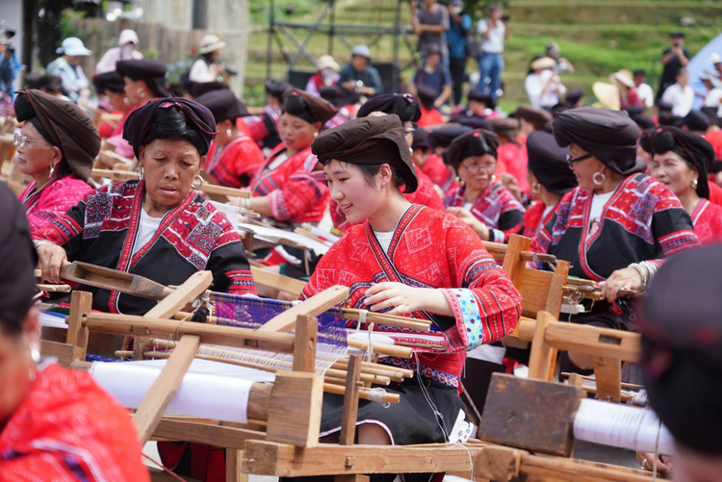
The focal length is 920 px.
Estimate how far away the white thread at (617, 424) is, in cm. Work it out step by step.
Edge pixels: (572, 422), (673, 439)
True size ~ 20.7 cm
Apparent size = sqrt((673 - 572)**2 + (439 - 422)**2) = 102 px
Depth = focal length * true size / apparent size = 920 * 20.7 / 102 = 186.7 cm
